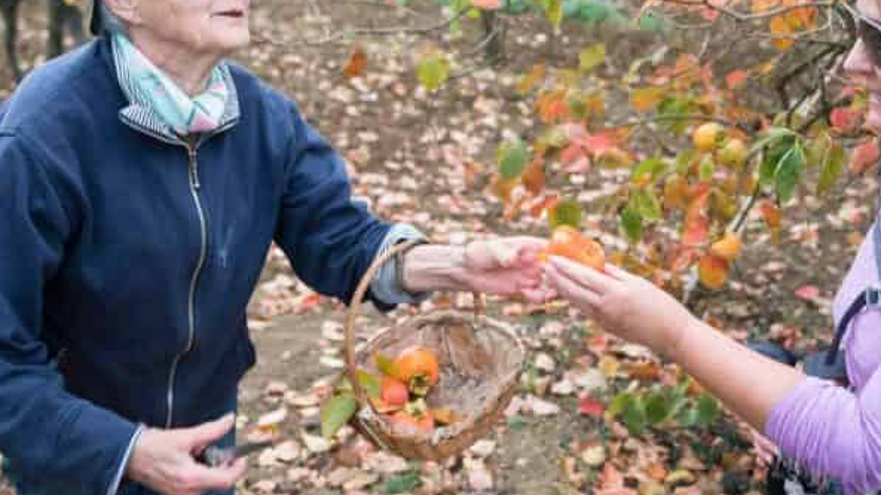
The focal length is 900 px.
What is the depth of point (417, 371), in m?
2.418
